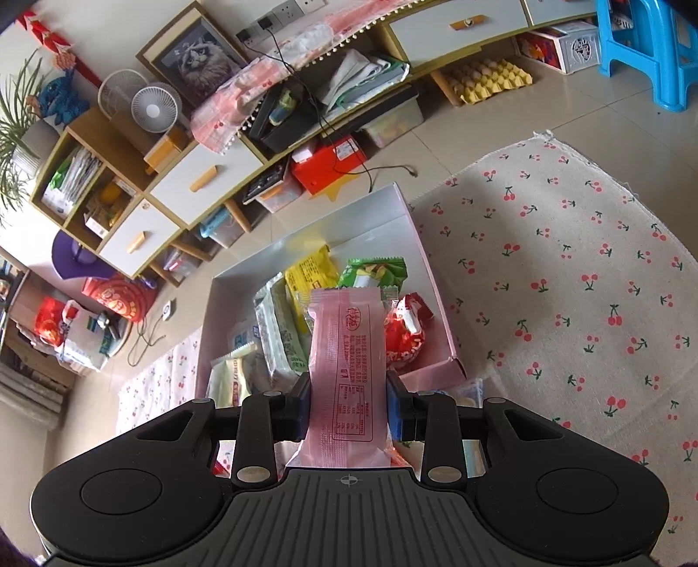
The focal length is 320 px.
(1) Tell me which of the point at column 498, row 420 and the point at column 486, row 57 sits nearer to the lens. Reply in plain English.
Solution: Out of the point at column 498, row 420 and the point at column 486, row 57, closest to the camera is the point at column 498, row 420.
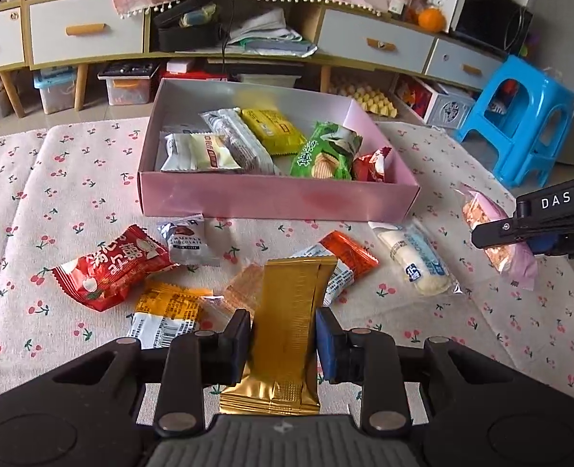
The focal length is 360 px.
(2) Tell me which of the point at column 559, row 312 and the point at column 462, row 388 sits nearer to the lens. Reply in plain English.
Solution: Out of the point at column 559, row 312 and the point at column 462, row 388, closest to the camera is the point at column 462, row 388.
